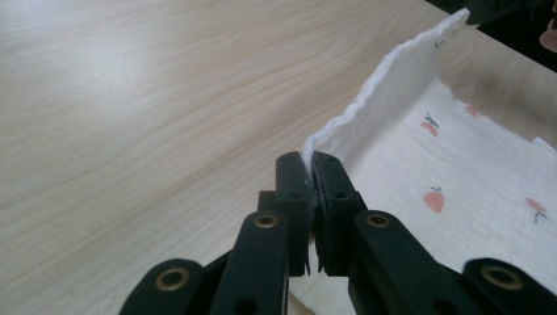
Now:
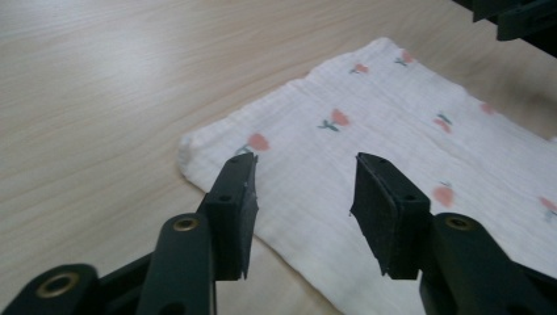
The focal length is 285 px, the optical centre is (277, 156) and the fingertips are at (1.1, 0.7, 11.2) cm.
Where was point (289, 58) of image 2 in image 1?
[273, 63]
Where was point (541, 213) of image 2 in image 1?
[529, 214]
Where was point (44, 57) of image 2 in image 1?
[6, 65]
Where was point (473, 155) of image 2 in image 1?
[460, 158]
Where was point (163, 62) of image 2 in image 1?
[139, 69]
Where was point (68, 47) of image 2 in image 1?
[34, 55]
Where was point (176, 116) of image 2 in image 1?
[155, 126]
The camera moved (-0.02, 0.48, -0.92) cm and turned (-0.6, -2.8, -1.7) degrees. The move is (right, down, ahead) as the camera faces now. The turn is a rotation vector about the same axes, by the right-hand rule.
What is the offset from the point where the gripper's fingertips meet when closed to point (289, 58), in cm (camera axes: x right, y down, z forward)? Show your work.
Match in image 1: (273, 63)
Lens distortion: small
With the camera's turn undone = (273, 63) rotated by (0.6, 2.8, 1.7) degrees = (290, 60)
Disparity in y = 60 − 58 = 2 px, too small to triangulate
Depth ≈ 27.4 cm
Right of the camera = (x − centre x) × depth / focal length = (289 − 277) × 27.4 / 285 = 1.2 cm
Down from the camera = (y − centre y) × depth / focal length = (58 − 156) × 27.4 / 285 = -9.4 cm
From the fingertips = (right, down, depth) − fingertips = (1.2, -9.4, 27.4) − (1.1, 0.7, 11.2) = (0.1, -10.1, 16.2) cm
Would closing now pinch that exact spot? no
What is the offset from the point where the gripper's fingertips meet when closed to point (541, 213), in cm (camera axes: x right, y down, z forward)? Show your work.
Match in image 1: (529, 214)
Lens distortion: small
With the camera's turn undone = (529, 214) rotated by (0.6, 2.8, 1.7) degrees = (552, 221)
Disparity in x = 552 − 541 = 11 px
Pixels from centre = 552 − 277 = 275 px
Depth = (focal length × move right − pixels from centre × move ahead) / disparity = (285 × (-0.02) − 275 × (-0.92)) / 11 = (-5.7 − (-253)) / 11 = 247.3 / 11 = 22.5 cm
Right of the camera ≈ 21.1 cm
Down from the camera ≈ 4.5 cm
From the fingertips = (right, down, depth) − fingertips = (21.1, 4.5, 22.5) − (1.1, 0.7, 11.2) = (20.0, 3.8, 11.3) cm
Would closing now pinch that exact spot? no
